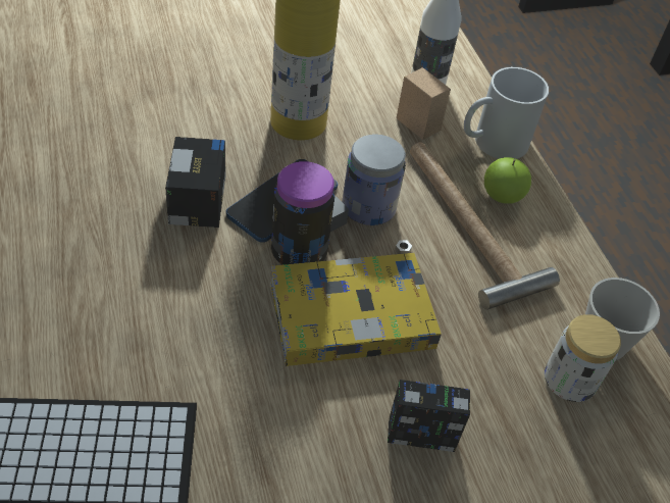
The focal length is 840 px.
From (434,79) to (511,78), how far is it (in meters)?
0.117

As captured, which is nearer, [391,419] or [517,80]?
[391,419]

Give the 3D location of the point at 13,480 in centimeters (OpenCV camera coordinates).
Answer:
(-33.4, 23.8, 87.9)

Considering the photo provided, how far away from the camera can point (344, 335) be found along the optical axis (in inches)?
39.99

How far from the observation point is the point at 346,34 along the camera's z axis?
147.0cm

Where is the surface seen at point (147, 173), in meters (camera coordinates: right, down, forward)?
(-0.269, -0.111, 1.205)

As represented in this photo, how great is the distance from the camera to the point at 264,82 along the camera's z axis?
1.364 m

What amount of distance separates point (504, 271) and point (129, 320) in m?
0.488

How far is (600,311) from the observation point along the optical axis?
3.563 feet

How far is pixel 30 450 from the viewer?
2.964ft

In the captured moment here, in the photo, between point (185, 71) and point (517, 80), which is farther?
point (185, 71)

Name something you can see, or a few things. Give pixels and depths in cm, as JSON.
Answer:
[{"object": "box", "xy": [428, 415], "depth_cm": 91.0}, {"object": "jar", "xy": [373, 179], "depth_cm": 110.9}, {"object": "keyboard", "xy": [55, 456], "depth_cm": 89.8}, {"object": "book", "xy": [353, 308], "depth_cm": 104.3}]

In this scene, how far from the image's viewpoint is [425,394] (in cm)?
91.1

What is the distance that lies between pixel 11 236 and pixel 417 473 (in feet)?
1.990

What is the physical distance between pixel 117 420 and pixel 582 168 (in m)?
1.865

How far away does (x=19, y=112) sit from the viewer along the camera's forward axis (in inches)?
49.78

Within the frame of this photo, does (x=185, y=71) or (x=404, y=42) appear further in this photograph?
(x=404, y=42)

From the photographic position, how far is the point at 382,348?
1029 mm
